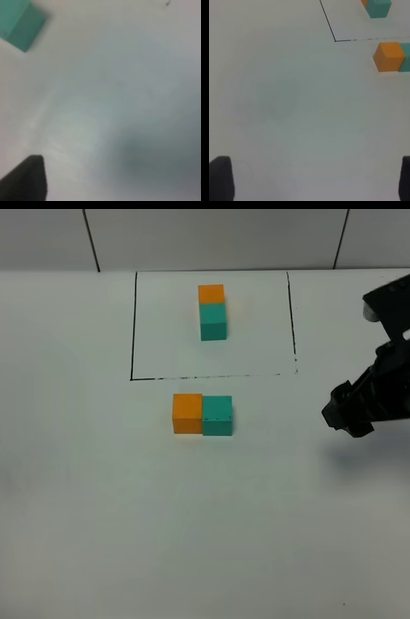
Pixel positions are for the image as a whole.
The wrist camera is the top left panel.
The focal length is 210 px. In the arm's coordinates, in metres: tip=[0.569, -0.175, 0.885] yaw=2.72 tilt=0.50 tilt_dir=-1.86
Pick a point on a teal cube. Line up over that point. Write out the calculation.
Teal cube: at (12, 20)
Where the gripper would land: (121, 142)
Gap right in the picture ≈ -0.113 m
Gap up in the picture ≈ 0.127 m
Picture right, in the arm's axes = (cos(yaw), sin(yaw)) = (cos(2.72), sin(2.72)) = (-0.912, 0.409)
Picture up, in the arm's axes = (-sin(yaw), cos(yaw)) = (-0.409, -0.912)
Move = gap right · picture right + gap up · picture up = -0.113 · (-0.912, 0.409) + 0.127 · (-0.409, -0.912) = (0.051, -0.162) m
New position = tip + move = (0.569, -0.175) + (0.051, -0.162) = (0.620, -0.337) m
Length of the move = √(0.051² + (-0.162)²) = 0.170 m
Lined up to begin with (within 0.02 m)? 0.170 ≥ 0.02, so no
